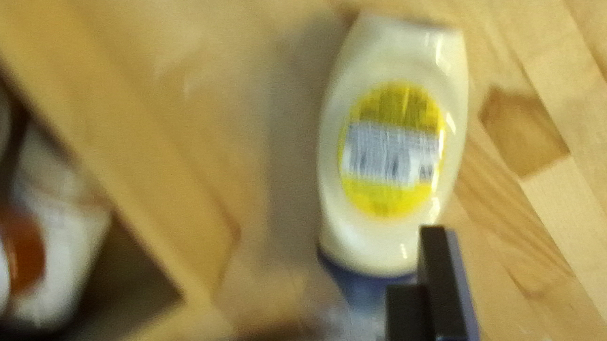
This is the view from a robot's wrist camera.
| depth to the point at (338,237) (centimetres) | 31 |
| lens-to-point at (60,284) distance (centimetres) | 32 |
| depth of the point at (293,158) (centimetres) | 35 |
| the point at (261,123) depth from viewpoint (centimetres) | 34 |
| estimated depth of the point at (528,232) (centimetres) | 35 |
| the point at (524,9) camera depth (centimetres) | 31 |
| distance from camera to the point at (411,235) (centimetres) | 30 |
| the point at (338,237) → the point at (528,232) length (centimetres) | 10 |
